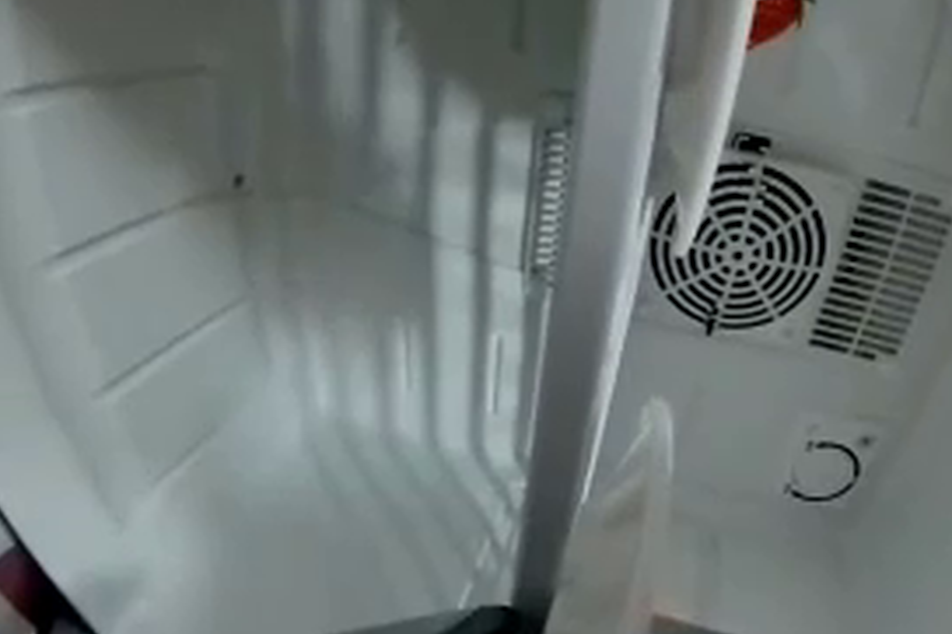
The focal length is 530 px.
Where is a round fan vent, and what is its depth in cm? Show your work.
Pixel: (747, 267)
Endpoints: (667, 295), (813, 204)
Size in pixels = √((813 − 667)² + (295 − 204)²) = 172 px
Actual size ≈ 7.9 cm
Distance = focal length × actual size / size in pixels = 530 × 7.9 / 172 = 24.3 cm
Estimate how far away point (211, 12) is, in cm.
18.7
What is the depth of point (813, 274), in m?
0.230
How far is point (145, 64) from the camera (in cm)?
16.5
